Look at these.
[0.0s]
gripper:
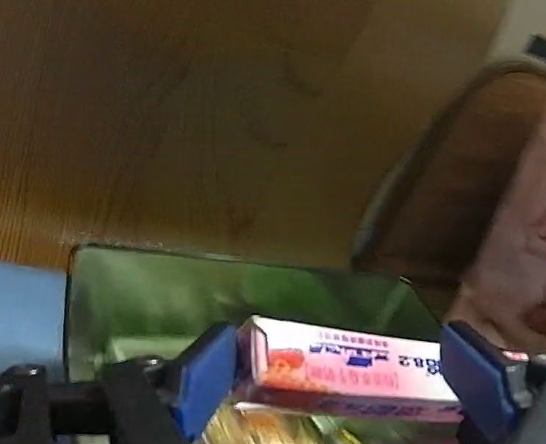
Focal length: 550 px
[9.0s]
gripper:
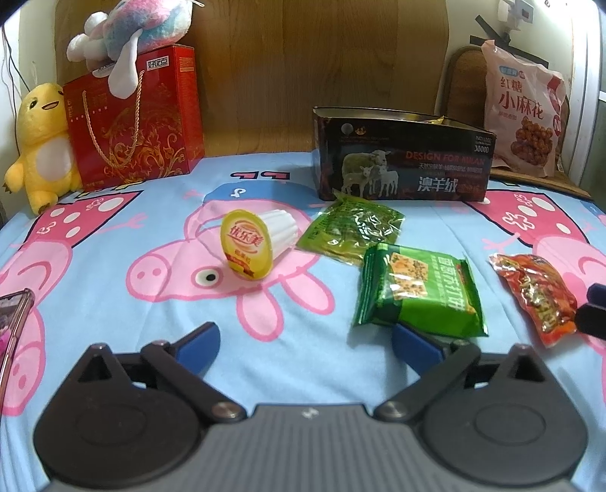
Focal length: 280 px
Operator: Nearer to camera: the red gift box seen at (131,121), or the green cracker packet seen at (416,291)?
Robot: the green cracker packet
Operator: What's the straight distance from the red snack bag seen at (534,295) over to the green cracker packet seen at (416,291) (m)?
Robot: ~0.101 meters
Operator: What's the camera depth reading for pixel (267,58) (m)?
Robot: ~0.357 meters
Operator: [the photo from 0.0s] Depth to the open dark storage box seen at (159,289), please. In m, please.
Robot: ~0.275 meters
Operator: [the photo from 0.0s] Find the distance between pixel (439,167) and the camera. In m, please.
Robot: ~0.423 meters
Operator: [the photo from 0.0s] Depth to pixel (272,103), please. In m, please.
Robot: ~0.347 meters
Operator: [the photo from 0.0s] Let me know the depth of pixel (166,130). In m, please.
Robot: ~0.349 meters
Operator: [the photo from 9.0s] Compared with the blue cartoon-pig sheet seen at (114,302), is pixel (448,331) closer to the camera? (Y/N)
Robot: Y
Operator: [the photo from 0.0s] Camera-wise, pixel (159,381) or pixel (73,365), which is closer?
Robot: pixel (159,381)
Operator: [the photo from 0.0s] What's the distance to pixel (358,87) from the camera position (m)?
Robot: ~0.345 meters
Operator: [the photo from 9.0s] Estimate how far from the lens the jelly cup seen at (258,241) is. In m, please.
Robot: ~0.171 meters
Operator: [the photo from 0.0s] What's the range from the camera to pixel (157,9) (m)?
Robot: ~0.292 meters
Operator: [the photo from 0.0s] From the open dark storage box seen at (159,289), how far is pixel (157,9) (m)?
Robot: ~0.155 meters
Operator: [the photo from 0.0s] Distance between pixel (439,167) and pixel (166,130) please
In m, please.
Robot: ~0.216 meters
